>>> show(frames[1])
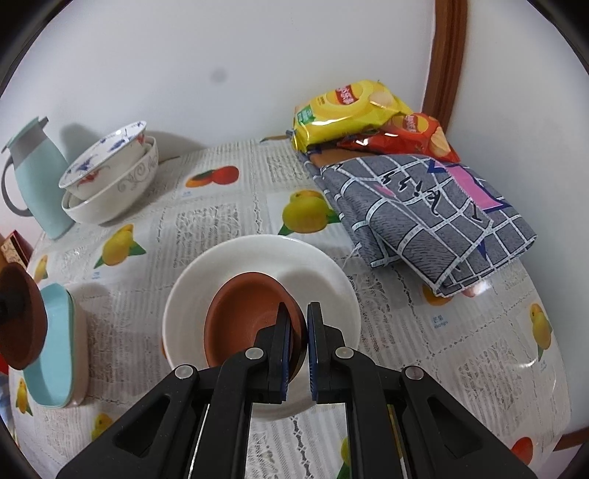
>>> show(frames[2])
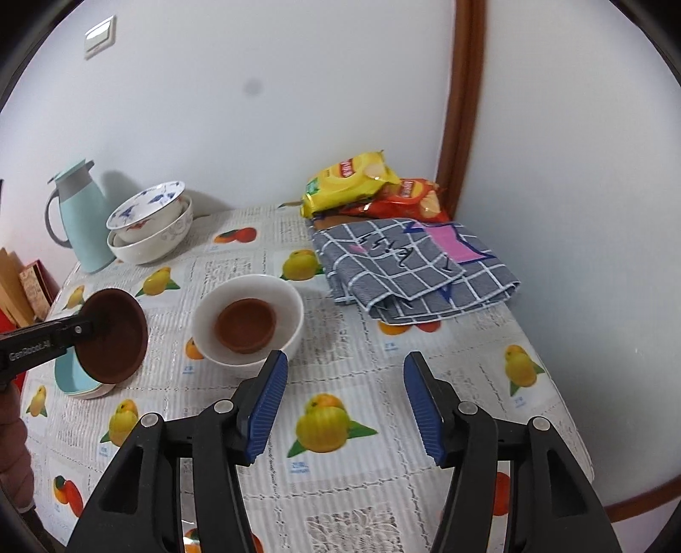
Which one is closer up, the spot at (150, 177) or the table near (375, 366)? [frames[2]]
The table near (375, 366).
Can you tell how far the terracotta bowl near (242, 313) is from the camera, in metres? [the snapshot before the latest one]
Around 0.133 m.
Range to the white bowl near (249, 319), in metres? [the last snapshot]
Around 0.267 m.
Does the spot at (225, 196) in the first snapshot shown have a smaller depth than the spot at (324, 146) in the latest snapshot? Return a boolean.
True
